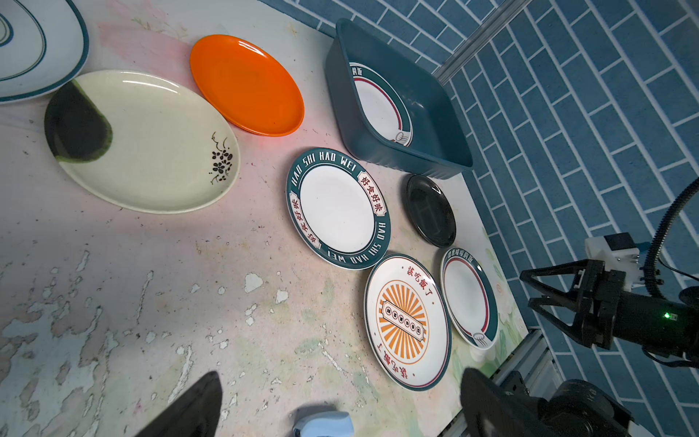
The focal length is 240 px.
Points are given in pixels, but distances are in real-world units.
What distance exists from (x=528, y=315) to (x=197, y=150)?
2.697 feet

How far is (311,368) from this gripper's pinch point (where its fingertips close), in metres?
0.200

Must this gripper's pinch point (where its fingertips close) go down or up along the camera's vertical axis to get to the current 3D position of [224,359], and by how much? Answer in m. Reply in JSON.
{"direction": "down", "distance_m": 0.055}

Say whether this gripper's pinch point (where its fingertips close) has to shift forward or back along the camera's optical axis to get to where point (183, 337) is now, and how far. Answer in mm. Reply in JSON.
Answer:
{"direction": "forward", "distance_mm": 124}

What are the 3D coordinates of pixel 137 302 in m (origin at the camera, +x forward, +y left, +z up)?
(0.209, 0.173, -0.050)

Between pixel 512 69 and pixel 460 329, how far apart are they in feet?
2.104

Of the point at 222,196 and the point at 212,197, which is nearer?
the point at 212,197

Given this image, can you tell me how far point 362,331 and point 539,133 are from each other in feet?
2.131

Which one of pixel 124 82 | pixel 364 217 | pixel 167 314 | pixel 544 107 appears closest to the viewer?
pixel 167 314

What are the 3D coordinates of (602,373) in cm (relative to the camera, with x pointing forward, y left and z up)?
(56.1, -60.5, -28.7)

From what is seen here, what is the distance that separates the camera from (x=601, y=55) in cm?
51.5

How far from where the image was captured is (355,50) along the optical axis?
1.597 ft

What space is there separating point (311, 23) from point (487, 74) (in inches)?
19.62

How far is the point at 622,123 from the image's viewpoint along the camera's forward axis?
501 mm

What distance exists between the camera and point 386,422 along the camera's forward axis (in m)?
0.304

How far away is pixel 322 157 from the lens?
0.376 meters

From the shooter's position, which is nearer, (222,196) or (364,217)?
(222,196)

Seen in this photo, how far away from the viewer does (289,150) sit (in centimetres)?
35.9

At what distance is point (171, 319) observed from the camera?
21.8cm

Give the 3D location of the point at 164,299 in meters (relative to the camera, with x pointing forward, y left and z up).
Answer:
(0.219, 0.158, -0.050)

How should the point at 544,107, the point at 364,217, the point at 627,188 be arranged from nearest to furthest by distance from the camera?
the point at 364,217, the point at 627,188, the point at 544,107

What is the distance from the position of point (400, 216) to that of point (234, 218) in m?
0.297

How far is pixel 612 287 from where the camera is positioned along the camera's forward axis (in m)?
0.295

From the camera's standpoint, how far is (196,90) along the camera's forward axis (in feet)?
1.002

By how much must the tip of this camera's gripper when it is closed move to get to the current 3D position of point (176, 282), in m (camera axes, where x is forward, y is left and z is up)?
(0.135, 0.153, 0.013)

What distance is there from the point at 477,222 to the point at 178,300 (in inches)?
26.16
